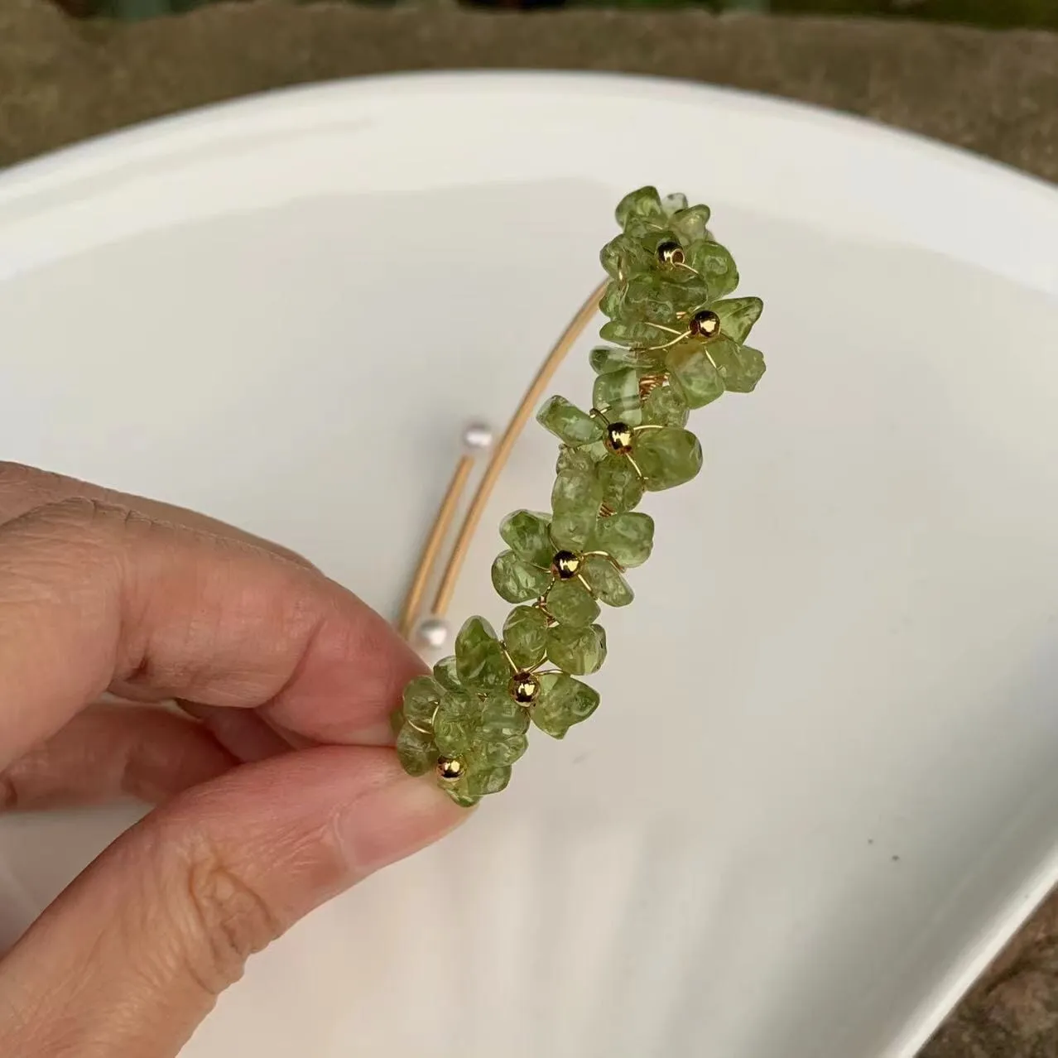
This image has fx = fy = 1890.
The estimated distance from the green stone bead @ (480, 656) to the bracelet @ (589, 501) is 2 cm.
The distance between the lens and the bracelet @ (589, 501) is 18 cm.
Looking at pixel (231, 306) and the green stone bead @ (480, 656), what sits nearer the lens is the green stone bead @ (480, 656).
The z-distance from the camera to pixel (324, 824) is 19 cm.
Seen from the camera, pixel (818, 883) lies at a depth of 21 cm.
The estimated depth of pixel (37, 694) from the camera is 17 cm.
